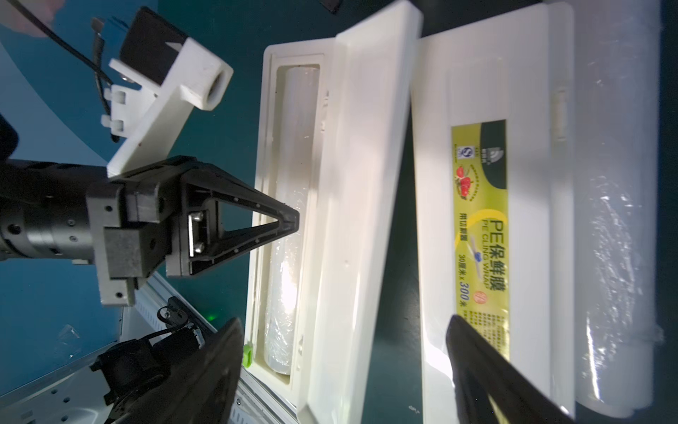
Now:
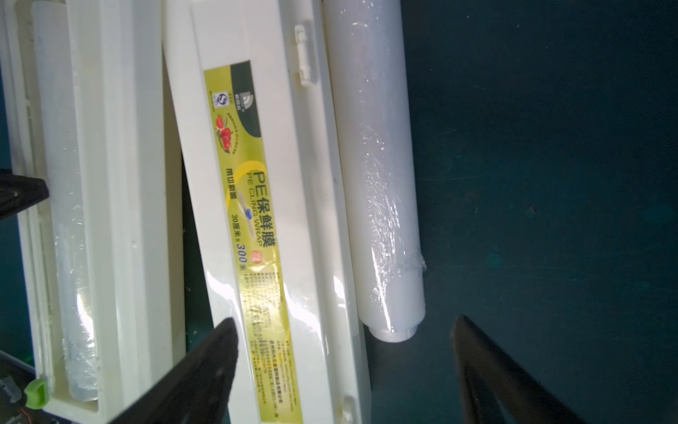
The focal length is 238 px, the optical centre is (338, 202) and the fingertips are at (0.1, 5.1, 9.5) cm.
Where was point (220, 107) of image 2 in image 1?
[463, 159]
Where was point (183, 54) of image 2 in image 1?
[433, 111]
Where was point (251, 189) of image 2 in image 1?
[485, 234]
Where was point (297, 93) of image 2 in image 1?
[553, 150]
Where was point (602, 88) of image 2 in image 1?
out of view
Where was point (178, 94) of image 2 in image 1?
[421, 144]
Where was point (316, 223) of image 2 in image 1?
[555, 278]
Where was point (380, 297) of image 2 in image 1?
[591, 365]
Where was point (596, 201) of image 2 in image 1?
out of view
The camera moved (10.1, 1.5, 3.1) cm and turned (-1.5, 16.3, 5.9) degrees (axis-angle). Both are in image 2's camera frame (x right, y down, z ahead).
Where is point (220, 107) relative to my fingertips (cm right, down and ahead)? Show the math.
Match in image 1: (463, 159)
Lens distortion: small
Corrected for the turn = (463, 159) rotated by (1.5, -16.3, -5.9) degrees = (382, 149)
Shift in x = 382 - 220 = 162 px
Pixels from centre = 382 - 338 = 44 px
Depth = (focal length * move right - pixels from centre * move ahead) / shift = (238 * 10.1 - 44 * 3.1) / 162 = (2403.8 - 136.4) / 162 = 2267.4 / 162 = 14.0 cm
Right of the camera: about -7.0 cm
Down from the camera: about -5.2 cm
From the fingertips = (right, down, depth) - fingertips = (-7.0, -5.2, 14.0) - (0.1, 5.1, 9.5) = (-7.1, -10.3, 4.5) cm
Would the fingertips close on that exact spot? no
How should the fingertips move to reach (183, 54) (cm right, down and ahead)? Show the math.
Match in image 1: (433, 111)
Lens distortion: small
Corrected for the turn = (433, 111) rotated by (1.5, -16.3, -5.9) degrees = (352, 104)
Shift in x = 352 - 183 = 169 px
Pixels from centre = 352 - 338 = 14 px
Depth = (focal length * move right - pixels from centre * move ahead) / shift = (238 * 10.1 - 14 * 3.1) / 169 = (2403.8 - 43.4) / 169 = 2360.4 / 169 = 14.0 cm
Right of the camera: about -9.1 cm
Down from the camera: about -8.1 cm
From the fingertips = (right, down, depth) - fingertips = (-9.1, -8.1, 14.0) - (0.1, 5.1, 9.5) = (-9.2, -13.2, 4.5) cm
Would the fingertips close on that exact spot? no
